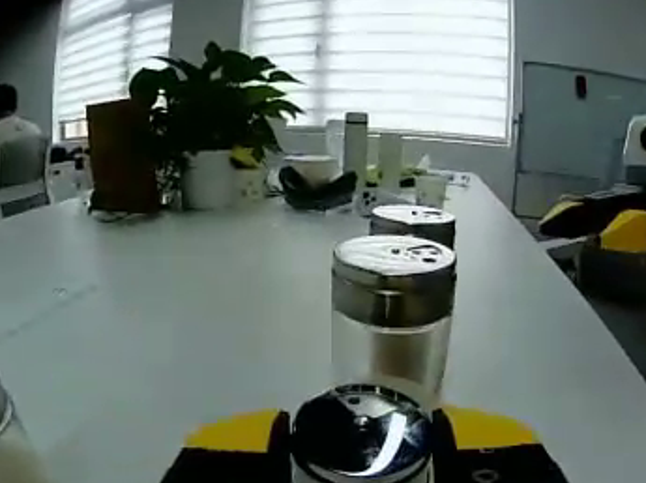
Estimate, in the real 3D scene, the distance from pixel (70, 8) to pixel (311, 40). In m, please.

approximately 2.868m

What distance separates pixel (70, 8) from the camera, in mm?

approximately 2894mm

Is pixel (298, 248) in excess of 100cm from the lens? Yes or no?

no

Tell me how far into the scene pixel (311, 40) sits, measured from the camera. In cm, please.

approximately 226.5cm

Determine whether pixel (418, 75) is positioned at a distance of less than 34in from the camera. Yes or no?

no

